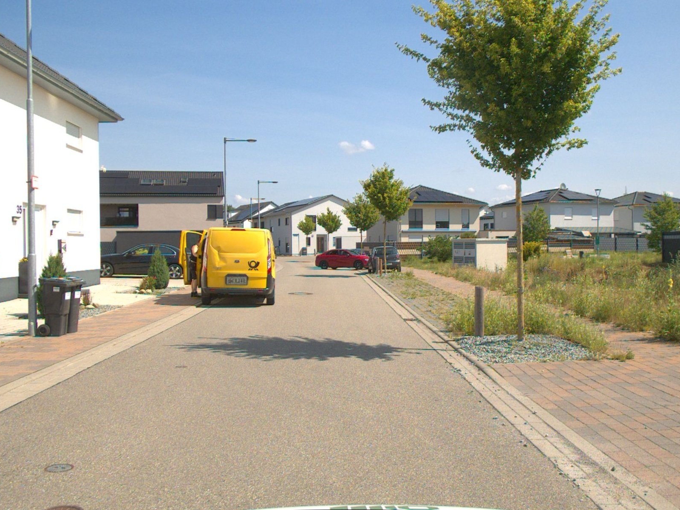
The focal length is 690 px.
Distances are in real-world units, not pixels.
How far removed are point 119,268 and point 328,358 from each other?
21.6m

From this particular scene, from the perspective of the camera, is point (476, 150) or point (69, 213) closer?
point (476, 150)

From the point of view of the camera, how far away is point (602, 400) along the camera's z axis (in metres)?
7.00

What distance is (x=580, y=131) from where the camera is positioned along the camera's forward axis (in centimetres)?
1019

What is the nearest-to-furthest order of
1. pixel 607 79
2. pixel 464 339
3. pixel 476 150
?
pixel 607 79 → pixel 476 150 → pixel 464 339

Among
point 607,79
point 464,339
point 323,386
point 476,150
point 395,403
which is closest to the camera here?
point 395,403

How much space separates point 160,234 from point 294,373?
6182 cm

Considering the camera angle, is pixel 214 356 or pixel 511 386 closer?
pixel 511 386

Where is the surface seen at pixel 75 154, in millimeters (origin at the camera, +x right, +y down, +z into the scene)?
(-8566, -3112, 22282)

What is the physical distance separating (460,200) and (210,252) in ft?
201

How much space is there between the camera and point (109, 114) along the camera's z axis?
24030 millimetres

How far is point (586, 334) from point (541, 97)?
3457 mm

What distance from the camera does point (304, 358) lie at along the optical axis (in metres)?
9.90

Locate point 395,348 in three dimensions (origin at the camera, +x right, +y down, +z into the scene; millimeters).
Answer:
(887, 1414, 10926)

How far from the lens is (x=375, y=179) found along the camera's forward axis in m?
35.8

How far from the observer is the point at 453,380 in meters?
8.25

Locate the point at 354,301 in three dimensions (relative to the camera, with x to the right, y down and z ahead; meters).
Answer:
(0.43, 1.31, 20.15)

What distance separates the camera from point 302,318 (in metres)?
15.4

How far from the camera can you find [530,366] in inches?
354

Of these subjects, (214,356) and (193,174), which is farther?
(193,174)

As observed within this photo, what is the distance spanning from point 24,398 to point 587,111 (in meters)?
7.77

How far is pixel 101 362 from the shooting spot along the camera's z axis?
30.6 ft

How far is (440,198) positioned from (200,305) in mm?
60342
